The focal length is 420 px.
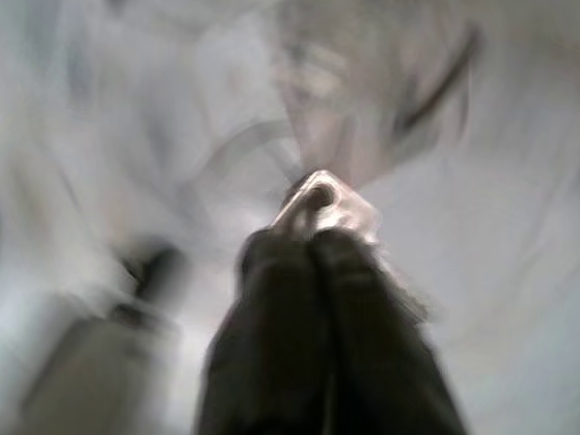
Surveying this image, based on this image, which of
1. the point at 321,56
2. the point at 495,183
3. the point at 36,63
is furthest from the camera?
the point at 495,183

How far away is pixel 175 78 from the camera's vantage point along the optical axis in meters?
0.608

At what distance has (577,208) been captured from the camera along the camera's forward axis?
83.8 cm

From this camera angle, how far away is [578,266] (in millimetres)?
837

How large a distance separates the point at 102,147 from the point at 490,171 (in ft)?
2.205

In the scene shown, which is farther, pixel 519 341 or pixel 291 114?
pixel 519 341

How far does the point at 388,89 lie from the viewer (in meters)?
0.690

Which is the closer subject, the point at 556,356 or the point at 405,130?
the point at 405,130

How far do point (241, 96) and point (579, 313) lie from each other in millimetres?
774

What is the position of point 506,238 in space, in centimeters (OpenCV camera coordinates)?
(41.1, 3.9, 80.3)

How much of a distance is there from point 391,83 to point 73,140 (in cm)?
49.3

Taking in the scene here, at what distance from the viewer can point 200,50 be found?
613 millimetres

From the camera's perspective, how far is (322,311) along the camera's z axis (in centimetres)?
6.8

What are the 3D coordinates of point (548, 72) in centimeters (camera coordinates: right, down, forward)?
(50.3, -28.3, 82.8)

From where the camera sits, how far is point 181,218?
0.622 m

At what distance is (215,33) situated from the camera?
61.6 cm

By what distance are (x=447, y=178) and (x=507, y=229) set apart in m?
0.170

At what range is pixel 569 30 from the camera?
2.764ft

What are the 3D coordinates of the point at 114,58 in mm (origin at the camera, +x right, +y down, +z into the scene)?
(-245, -222, 585)

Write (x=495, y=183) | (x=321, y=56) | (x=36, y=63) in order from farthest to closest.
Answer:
(x=495, y=183), (x=321, y=56), (x=36, y=63)

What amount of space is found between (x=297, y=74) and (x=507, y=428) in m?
0.771
